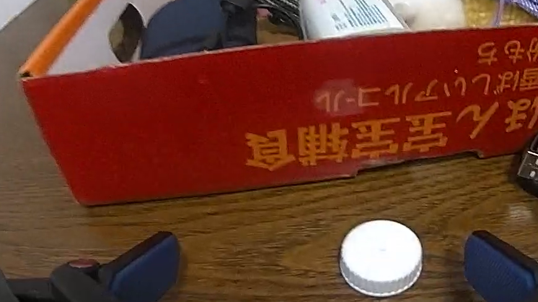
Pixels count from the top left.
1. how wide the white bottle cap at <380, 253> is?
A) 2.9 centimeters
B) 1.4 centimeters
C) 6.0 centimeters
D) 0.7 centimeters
A
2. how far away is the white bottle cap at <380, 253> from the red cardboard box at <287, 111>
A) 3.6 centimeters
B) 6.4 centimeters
B
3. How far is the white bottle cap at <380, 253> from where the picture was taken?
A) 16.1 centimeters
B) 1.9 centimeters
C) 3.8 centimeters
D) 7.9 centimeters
A
